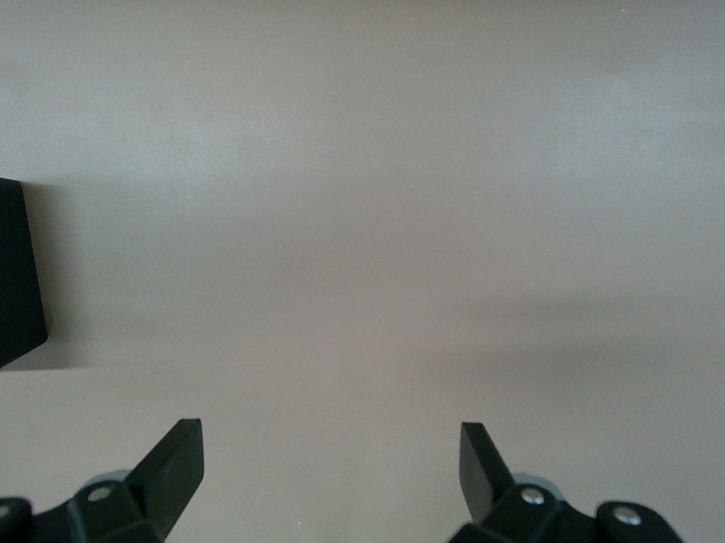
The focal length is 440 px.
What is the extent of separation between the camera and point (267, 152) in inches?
22.13

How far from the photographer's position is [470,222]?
0.57 meters

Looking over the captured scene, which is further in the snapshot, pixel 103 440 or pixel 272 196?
pixel 103 440

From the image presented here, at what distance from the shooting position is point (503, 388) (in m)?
0.61

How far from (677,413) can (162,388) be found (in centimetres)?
72.9

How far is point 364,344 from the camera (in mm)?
602

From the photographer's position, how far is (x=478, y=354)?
60.3 centimetres

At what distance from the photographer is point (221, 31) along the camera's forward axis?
21.23 inches

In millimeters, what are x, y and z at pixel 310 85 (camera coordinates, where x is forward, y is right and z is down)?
(549, -68, -237)

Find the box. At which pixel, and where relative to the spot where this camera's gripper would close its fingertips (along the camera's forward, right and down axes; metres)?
(17, 284), offset (0.387, -0.430, -0.045)

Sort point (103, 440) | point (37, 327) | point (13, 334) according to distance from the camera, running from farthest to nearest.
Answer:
point (103, 440) > point (37, 327) > point (13, 334)

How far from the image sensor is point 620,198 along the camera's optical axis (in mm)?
568

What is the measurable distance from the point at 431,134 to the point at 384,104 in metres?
0.07

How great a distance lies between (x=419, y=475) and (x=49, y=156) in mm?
666

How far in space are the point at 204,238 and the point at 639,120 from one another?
1.910 ft

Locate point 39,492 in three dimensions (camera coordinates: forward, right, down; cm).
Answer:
(64.0, -48.0, 32.4)

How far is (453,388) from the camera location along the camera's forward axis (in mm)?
611

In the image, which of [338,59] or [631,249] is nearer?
[338,59]
